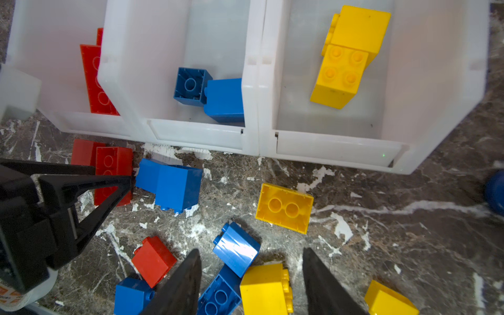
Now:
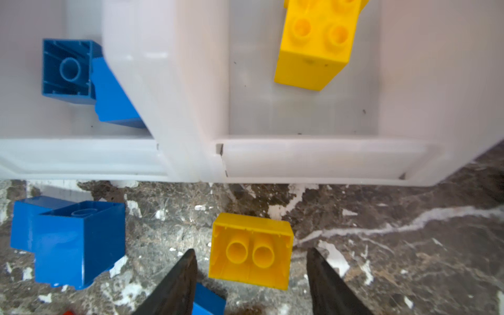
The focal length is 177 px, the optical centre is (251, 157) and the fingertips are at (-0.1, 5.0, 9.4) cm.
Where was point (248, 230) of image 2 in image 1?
[284, 191]
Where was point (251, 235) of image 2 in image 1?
[286, 194]
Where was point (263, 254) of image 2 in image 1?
[292, 208]
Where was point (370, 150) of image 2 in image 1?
[365, 144]
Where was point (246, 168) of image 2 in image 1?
[289, 149]
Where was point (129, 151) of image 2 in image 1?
[225, 132]
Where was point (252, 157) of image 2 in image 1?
[293, 142]
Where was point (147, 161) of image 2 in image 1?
[232, 140]
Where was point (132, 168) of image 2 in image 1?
[221, 143]
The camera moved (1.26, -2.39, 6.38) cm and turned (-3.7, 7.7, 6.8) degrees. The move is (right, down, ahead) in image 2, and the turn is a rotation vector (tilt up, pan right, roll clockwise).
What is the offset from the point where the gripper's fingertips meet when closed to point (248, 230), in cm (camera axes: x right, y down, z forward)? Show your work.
In image 1: (284, 191)
Lens distortion: small
Corrected for the turn = (284, 191) rotated by (3.7, -7.7, -6.8) degrees = (263, 176)
Shift in y = 176 - 230 = -54 px
Pixels from centre = 176 - 157 = 19 px
Depth = (focal length × move down - pixels from centre × move ahead) / shift = (177 × (-2.39) - 19 × 6.38) / (-54) = (-423.03 - 121.22) / (-54) = -544.25 / (-54) = 10.1 cm
Right of the camera ≈ -0.1 cm
Down from the camera ≈ 3.9 cm
From the fingertips = (right, down, depth) - fingertips = (-0.1, 3.9, 10.1) - (-0.1, 5.0, 9.4) = (0.0, -1.1, 0.7) cm
Is that point where the fingertips would close? maybe
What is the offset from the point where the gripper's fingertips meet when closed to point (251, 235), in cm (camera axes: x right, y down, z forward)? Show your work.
In image 1: (286, 194)
Lens distortion: small
Corrected for the turn = (286, 194) rotated by (3.7, -7.7, -6.8) degrees = (265, 179)
Shift in y = 179 - 235 = -56 px
Pixels from centre = 179 - 157 = 22 px
Depth = (focal length × move down - pixels from centre × move ahead) / shift = (177 × (-2.39) - 22 × 6.38) / (-56) = (-423.03 - 140.36) / (-56) = -563.39 / (-56) = 10.1 cm
Right of the camera ≈ 0.0 cm
Down from the camera ≈ 4.1 cm
From the fingertips = (right, down, depth) - fingertips = (0.0, 4.1, 10.1) - (-0.1, 5.0, 9.4) = (0.1, -0.9, 0.7) cm
Is that point where the fingertips would close? maybe
